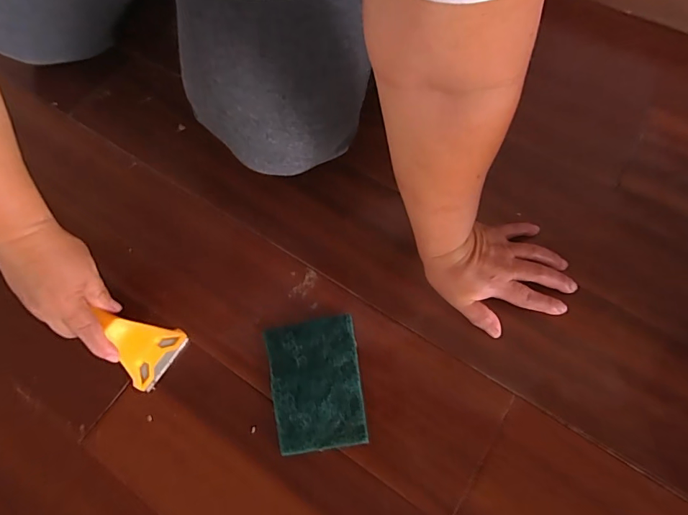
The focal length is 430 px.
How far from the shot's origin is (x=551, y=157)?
488 mm

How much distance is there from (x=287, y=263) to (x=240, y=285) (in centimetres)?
5.4

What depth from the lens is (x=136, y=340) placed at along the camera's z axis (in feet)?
1.31

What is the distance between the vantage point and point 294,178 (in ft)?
1.61

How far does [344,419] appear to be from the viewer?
1.259 feet

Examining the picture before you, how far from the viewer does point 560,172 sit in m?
0.48

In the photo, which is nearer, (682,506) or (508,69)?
(508,69)

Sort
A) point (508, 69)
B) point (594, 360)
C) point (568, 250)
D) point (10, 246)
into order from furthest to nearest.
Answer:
point (568, 250), point (594, 360), point (10, 246), point (508, 69)

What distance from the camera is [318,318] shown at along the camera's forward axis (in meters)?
0.43

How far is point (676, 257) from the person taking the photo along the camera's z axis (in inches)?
17.85

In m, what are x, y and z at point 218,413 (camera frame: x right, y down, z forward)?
(-0.116, 0.144, 0.401)

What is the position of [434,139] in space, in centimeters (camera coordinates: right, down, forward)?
(6.1, -7.9, 29.1)

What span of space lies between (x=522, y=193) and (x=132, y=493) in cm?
47.4

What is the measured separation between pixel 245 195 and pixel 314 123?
15.2 cm

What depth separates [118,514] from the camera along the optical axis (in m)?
0.37

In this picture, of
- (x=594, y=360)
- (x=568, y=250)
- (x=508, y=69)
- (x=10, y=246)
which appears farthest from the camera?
(x=568, y=250)

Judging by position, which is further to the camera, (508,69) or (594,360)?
(594,360)

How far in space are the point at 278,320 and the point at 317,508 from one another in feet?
0.55

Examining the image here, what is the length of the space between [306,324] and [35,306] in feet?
0.76

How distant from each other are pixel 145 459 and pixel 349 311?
0.741 ft

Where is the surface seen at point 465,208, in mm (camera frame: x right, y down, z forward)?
(101, -40, 360)

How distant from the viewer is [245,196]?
49.3cm

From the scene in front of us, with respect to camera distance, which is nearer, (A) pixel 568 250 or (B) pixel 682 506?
(B) pixel 682 506
